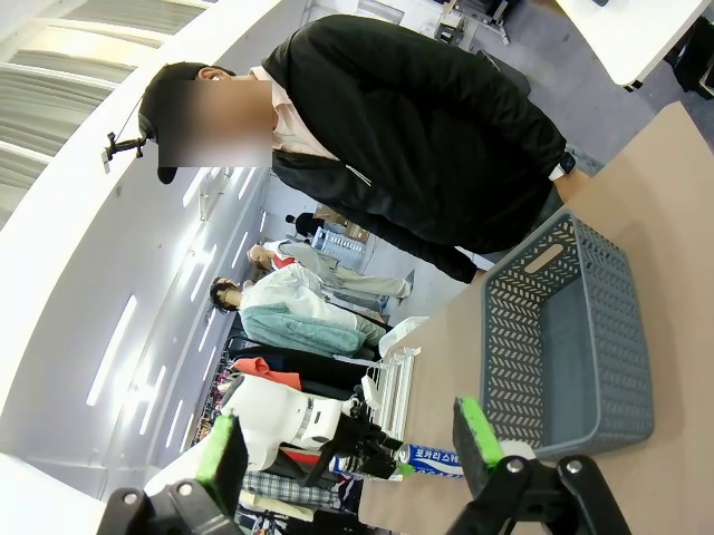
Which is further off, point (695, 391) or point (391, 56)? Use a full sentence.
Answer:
Depth comparison of point (695, 391) and point (391, 56): the farther is point (391, 56).
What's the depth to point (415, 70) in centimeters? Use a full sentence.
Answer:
The range from the camera to point (415, 70) is 62.7 cm.
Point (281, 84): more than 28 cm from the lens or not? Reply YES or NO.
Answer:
YES.
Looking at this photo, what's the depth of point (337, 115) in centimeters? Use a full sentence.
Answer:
Point (337, 115) lies at roughly 68.4 cm from the camera.
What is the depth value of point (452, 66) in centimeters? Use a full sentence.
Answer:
In camera coordinates, point (452, 66) has a depth of 62.4 cm.
